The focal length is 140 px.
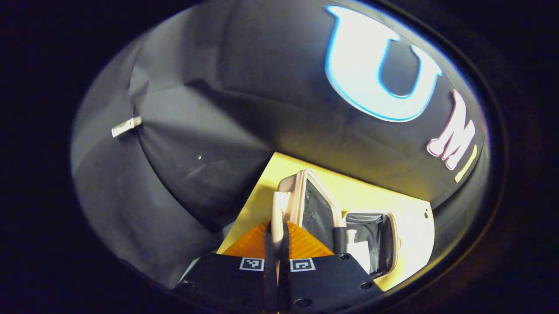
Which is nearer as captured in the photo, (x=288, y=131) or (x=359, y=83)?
(x=359, y=83)

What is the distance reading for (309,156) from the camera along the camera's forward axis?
0.52m

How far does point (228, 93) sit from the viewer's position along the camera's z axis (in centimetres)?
31.6

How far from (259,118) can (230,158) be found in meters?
0.26

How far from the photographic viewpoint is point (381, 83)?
0.597ft

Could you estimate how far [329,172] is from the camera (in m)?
0.59

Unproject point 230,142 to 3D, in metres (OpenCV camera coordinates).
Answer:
(-0.188, -0.073, 0.487)

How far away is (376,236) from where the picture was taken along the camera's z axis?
0.36 m

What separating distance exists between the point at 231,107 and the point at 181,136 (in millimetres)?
196

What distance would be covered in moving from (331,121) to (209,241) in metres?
0.86

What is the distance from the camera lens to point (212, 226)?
686 mm

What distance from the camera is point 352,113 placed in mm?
275

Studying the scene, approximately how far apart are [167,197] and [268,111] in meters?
0.47

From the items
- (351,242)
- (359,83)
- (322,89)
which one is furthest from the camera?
(351,242)

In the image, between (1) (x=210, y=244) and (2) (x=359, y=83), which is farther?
(1) (x=210, y=244)

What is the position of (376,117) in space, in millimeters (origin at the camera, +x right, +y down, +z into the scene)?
(211, -108, 254)

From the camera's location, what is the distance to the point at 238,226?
327 mm

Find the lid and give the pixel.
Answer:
[308, 205]
